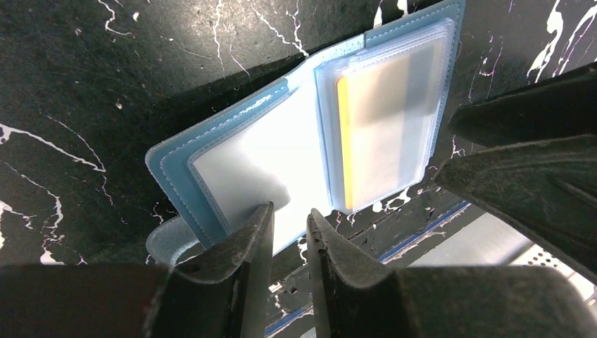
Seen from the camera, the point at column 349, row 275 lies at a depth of 0.064 metres.
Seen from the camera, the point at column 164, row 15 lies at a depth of 0.093 metres.
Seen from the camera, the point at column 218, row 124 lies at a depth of 0.112 metres.
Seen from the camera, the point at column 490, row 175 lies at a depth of 0.108 metres.
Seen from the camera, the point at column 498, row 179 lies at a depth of 0.107 metres.
